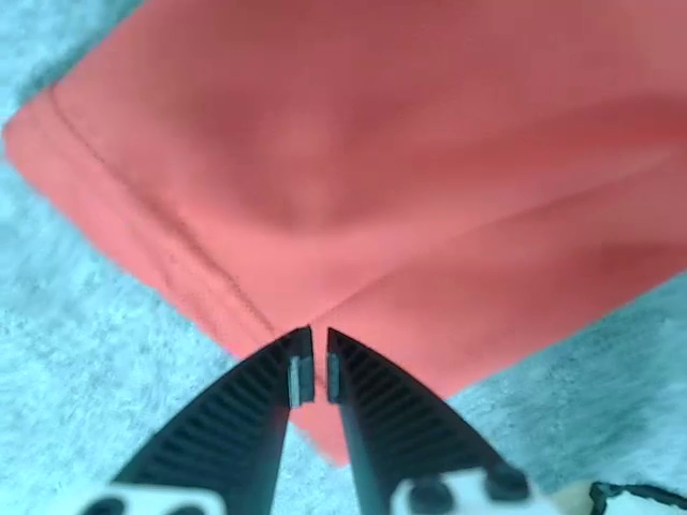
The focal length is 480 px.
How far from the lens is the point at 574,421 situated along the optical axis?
0.201 m

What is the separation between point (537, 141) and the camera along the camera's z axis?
14.4cm

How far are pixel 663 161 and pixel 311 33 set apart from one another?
11.4cm

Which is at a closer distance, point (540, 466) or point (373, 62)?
point (373, 62)

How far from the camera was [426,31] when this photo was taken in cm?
12.7

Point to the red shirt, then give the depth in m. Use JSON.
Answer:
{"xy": [354, 161], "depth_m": 0.142}

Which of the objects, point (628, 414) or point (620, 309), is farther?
point (628, 414)

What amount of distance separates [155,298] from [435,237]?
0.305ft

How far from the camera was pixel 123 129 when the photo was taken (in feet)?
0.435

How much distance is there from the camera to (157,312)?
0.526 feet

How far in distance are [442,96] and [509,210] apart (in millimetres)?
43

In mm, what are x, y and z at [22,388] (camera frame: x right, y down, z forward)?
(-112, 46, 170)

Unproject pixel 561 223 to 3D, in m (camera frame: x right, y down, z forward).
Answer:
(0.071, -0.011, 0.157)

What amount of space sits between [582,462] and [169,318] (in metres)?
0.184

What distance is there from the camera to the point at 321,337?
171 millimetres

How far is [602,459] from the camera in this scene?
0.698 feet

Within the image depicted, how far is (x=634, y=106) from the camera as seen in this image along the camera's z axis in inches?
5.57

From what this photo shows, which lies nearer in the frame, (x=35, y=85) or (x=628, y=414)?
(x=35, y=85)
